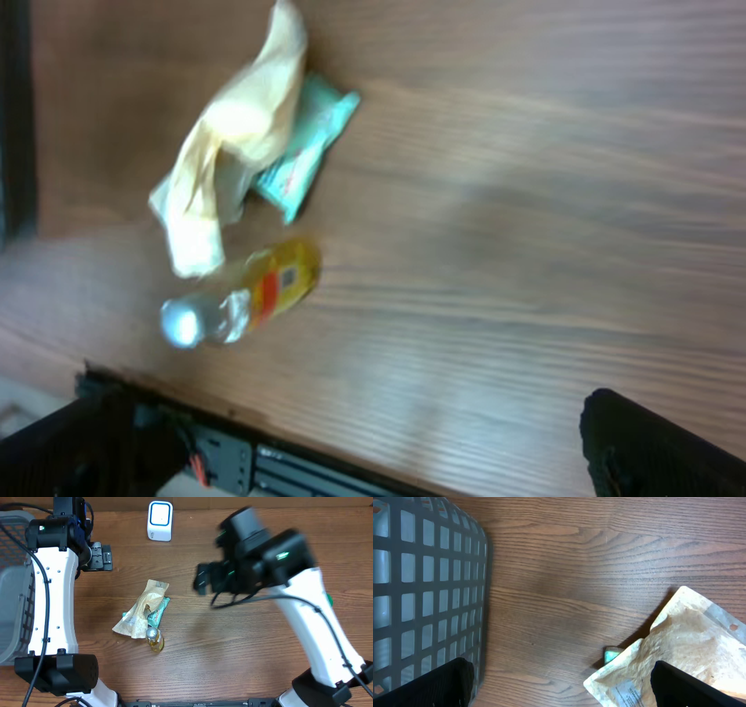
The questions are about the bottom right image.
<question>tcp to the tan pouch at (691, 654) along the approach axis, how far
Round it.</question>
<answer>4 in</answer>
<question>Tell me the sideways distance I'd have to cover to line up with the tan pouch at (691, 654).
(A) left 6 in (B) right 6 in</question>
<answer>(B) right 6 in</answer>
